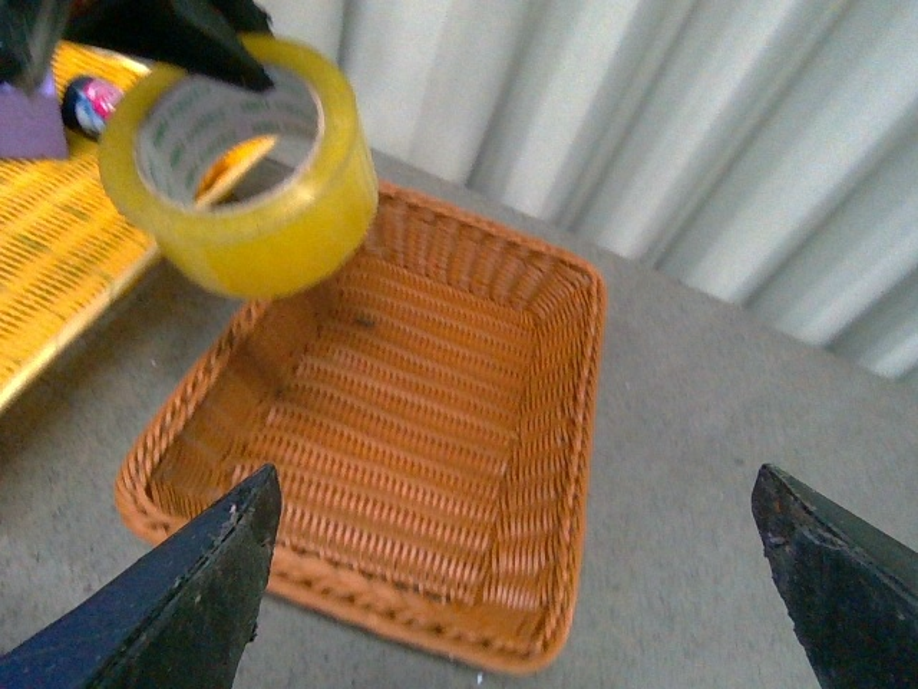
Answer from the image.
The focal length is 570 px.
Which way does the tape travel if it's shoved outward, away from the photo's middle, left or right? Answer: left
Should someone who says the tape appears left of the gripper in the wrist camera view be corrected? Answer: no
